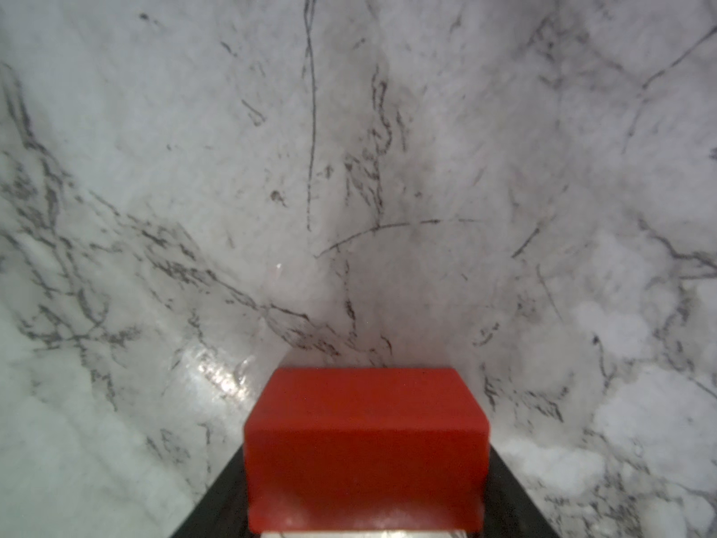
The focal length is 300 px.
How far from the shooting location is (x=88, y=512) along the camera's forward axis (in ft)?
0.358

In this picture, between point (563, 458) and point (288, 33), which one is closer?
point (288, 33)

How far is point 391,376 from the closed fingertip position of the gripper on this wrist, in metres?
0.024

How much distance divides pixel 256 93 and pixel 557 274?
105 millimetres

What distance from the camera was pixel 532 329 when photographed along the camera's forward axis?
99 millimetres

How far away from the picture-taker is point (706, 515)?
111 mm

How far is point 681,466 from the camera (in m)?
0.107

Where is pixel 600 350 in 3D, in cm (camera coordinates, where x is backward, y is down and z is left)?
(-10.0, 2.6, -8.2)

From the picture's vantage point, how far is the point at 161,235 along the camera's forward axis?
3.68 inches

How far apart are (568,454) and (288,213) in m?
0.126

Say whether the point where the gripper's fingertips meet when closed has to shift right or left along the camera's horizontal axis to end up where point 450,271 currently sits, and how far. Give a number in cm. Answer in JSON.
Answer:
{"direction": "right", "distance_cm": 2.9}

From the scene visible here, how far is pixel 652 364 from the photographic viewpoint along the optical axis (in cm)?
10.1

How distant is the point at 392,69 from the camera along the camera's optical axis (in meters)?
0.086

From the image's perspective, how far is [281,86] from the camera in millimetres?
87

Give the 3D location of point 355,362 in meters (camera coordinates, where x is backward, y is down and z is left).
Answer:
(-0.100, 0.029, 0.001)

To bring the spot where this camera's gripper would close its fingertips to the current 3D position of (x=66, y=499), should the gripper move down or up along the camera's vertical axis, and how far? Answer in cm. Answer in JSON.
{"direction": "down", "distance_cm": 2.5}

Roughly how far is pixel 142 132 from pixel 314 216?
54 mm

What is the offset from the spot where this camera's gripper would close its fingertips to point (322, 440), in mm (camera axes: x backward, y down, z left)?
(22, -15, 9)

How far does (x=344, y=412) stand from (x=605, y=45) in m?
0.119

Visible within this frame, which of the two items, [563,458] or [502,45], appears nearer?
[502,45]

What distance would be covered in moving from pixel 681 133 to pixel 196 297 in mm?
155

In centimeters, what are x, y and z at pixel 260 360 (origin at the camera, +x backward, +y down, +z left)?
(-10.0, 2.9, 3.3)

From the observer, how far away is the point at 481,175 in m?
0.091

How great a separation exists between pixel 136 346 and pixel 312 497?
7.3 centimetres
